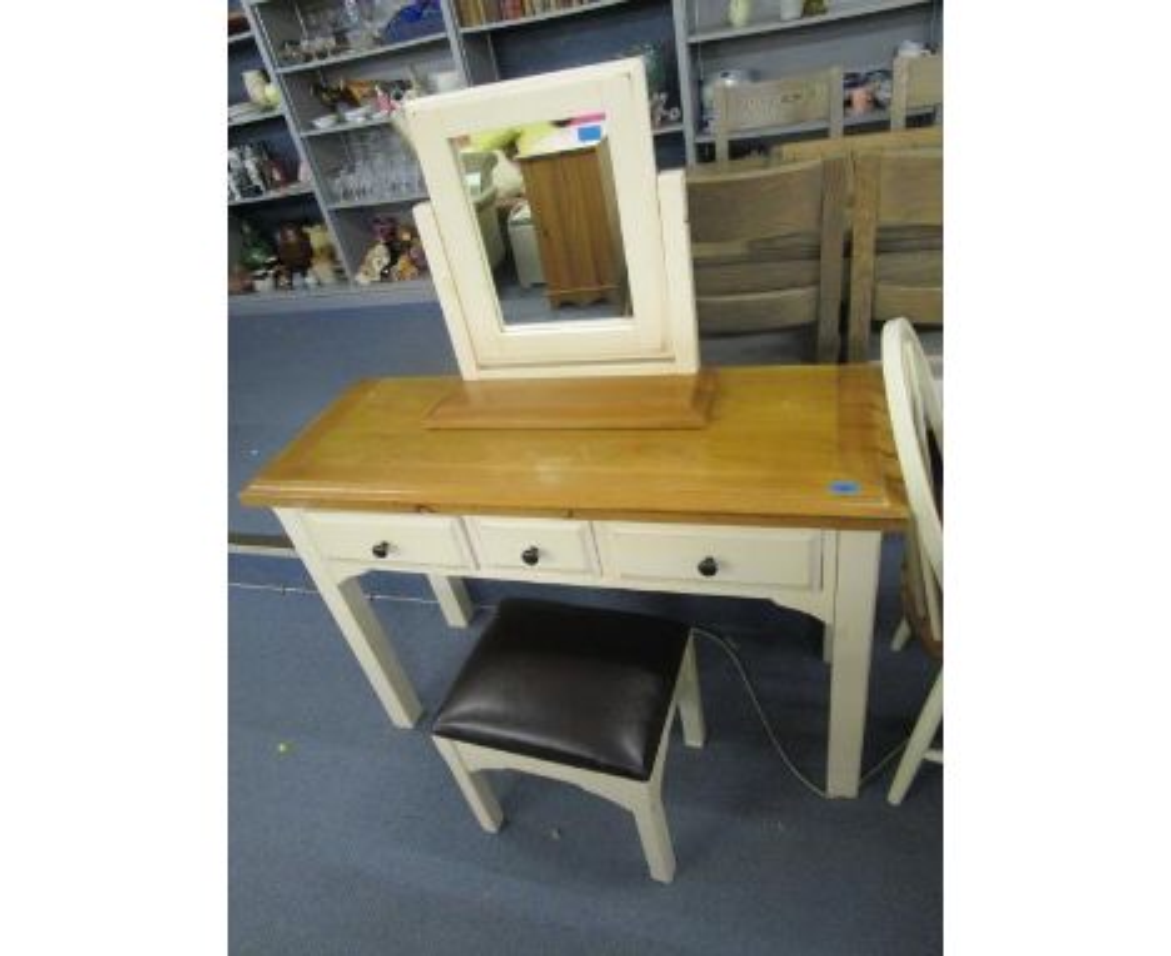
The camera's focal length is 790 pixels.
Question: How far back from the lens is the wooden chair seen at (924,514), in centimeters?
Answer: I'd estimate 128.5 centimeters.

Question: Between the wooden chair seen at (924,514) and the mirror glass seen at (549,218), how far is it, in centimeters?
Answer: I'd say 99.6 centimeters.

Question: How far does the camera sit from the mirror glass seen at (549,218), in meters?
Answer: The depth is 1.729 meters.

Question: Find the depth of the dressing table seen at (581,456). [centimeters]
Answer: That's 157.5 centimeters.

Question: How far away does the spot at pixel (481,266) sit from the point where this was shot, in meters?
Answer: 1.704 meters or so.

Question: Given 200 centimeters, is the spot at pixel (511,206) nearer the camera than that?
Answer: yep

